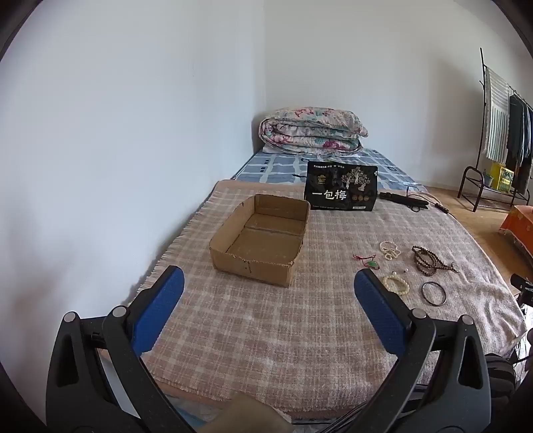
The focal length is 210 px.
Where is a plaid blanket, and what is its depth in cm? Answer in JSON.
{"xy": [300, 347], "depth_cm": 26.0}
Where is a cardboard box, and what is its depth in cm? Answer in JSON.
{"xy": [258, 244], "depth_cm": 48.4}
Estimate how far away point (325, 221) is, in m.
0.58
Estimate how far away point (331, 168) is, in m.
0.60
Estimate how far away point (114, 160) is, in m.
0.29
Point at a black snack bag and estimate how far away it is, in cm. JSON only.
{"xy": [333, 185], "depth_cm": 61.2}
